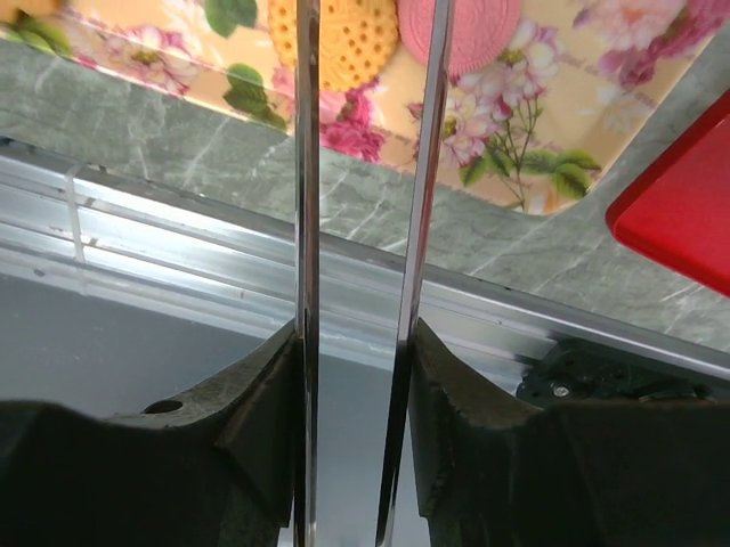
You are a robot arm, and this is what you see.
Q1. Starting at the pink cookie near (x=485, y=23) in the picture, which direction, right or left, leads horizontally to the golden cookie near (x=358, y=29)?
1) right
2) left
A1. 2)

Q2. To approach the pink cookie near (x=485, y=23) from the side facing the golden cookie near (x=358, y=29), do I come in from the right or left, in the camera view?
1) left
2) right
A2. 1)

